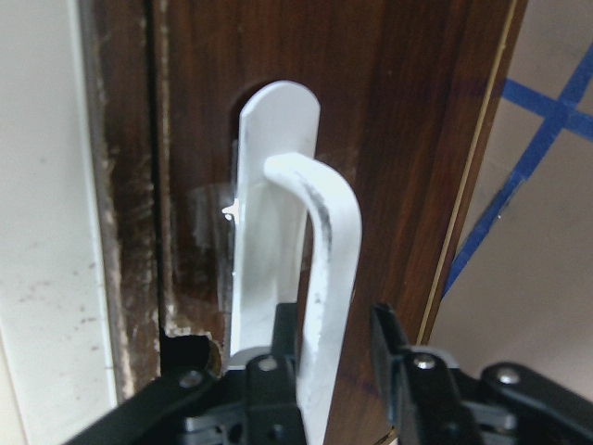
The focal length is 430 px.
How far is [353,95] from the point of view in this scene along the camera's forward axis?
15.5 centimetres

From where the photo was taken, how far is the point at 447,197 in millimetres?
236

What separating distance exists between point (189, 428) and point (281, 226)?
0.067m

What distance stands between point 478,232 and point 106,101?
21.8 centimetres

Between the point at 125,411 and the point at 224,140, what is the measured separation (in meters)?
0.073

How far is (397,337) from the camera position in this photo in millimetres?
126

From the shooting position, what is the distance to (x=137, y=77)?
10.4 centimetres

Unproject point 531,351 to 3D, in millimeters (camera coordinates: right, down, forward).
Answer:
(132, 76, 250)

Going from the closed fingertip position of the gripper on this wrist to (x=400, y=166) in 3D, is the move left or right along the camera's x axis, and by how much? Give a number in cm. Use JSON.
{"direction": "right", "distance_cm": 3.2}

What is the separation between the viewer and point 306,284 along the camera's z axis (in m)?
0.163

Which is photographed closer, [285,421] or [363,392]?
[285,421]

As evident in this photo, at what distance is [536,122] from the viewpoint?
0.723 feet

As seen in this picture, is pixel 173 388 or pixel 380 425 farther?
pixel 380 425

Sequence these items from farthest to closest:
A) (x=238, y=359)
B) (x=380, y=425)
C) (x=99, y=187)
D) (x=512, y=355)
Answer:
(x=380, y=425), (x=512, y=355), (x=238, y=359), (x=99, y=187)

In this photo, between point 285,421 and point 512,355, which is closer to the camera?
point 285,421

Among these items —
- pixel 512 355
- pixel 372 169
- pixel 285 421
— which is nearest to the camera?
pixel 285 421

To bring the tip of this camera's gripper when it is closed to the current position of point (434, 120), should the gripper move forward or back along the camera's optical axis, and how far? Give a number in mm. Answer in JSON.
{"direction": "forward", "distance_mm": 39}

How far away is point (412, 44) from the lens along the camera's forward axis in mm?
168

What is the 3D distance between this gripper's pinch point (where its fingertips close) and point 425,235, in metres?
0.100

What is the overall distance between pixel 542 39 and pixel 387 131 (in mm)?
101

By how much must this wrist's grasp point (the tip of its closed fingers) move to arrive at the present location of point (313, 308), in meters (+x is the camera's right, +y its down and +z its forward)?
(-0.009, -0.013, -0.030)

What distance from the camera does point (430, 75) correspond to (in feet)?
0.602

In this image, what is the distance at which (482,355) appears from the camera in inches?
10.79

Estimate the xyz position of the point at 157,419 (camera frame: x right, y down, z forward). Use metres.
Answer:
(-0.031, 0.041, 0.090)

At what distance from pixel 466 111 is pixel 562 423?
0.161m

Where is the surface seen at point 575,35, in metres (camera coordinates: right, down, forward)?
(0.126, -0.086, 0.200)

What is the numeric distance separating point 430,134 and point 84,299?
15.7 cm
